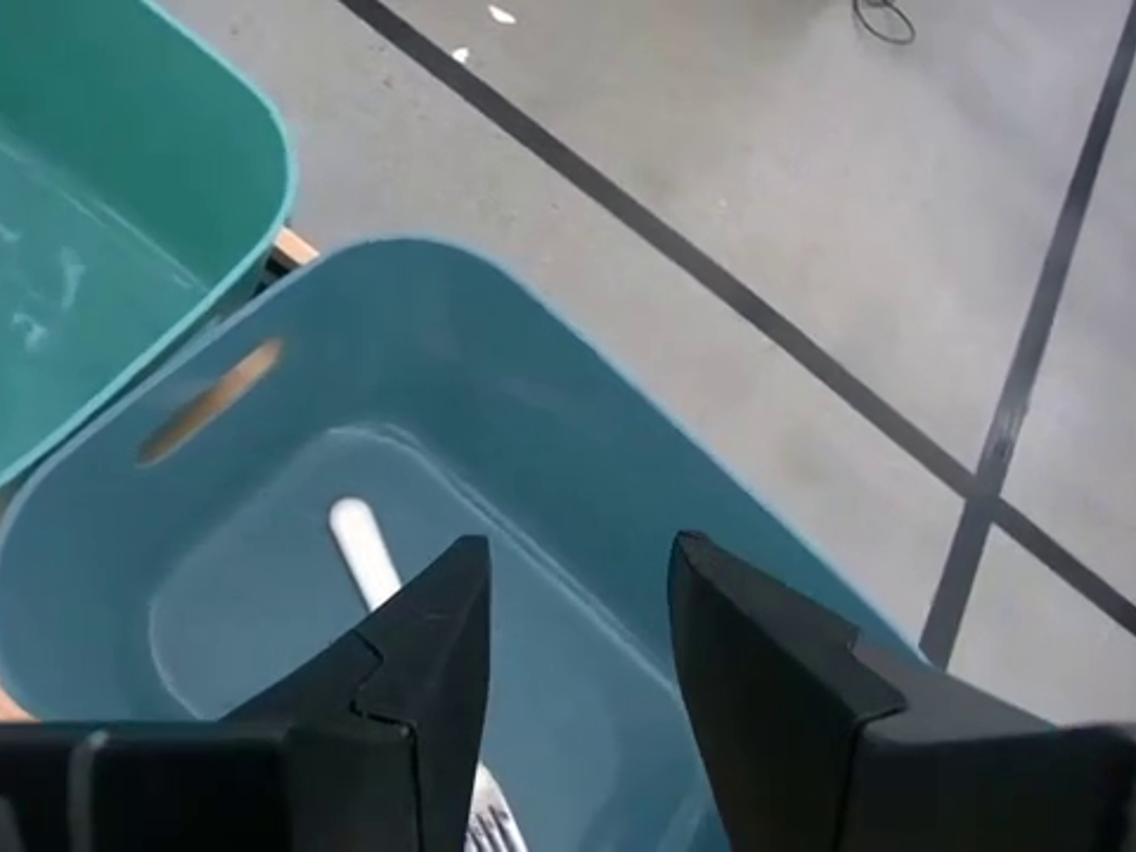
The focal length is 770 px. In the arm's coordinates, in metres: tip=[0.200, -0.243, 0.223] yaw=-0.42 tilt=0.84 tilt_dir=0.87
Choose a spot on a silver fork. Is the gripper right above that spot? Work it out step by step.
Silver fork: at (356, 524)
Where the gripper would land: (372, 704)
Gap right in the picture ≈ -0.014 m
Gap up in the picture ≈ 0.070 m
Picture right, in the arm's axes = (cos(yaw), sin(yaw)) = (cos(-0.42), sin(-0.42)) = (0.913, -0.408)
Picture up, in the arm's axes = (-sin(yaw), cos(yaw)) = (0.408, 0.913)
Move = gap right × picture right + gap up × picture up = -0.014 × (0.913, -0.408) + 0.070 × (0.408, 0.913) = (0.016, 0.070) m
Target = tip + move = (0.200, -0.243) + (0.016, 0.070) = (0.216, -0.173) m
Distance to move = √(0.016² + 0.070²) = 0.072 m
Lined up (within 0.02 m)? 0.072 ≥ 0.02, so no
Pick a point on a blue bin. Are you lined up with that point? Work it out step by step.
Blue bin: at (439, 405)
Where the gripper would land: (372, 704)
Gap right in the picture ≈ 0.012 m
Gap up in the picture ≈ 0.115 m
Picture right, in the arm's axes = (cos(yaw), sin(yaw)) = (cos(-0.42), sin(-0.42)) = (0.913, -0.408)
Picture up, in the arm's axes = (-sin(yaw), cos(yaw)) = (0.408, 0.913)
Move = gap right × picture right + gap up × picture up = 0.012 × (0.913, -0.408) + 0.115 × (0.408, 0.913) = (0.058, 0.100) m
Target = tip + move = (0.200, -0.243) + (0.058, 0.100) = (0.258, -0.143) m
Distance to move = √(0.058² + 0.100²) = 0.116 m
Lined up (within 0.02 m)? 0.116 ≥ 0.02, so no
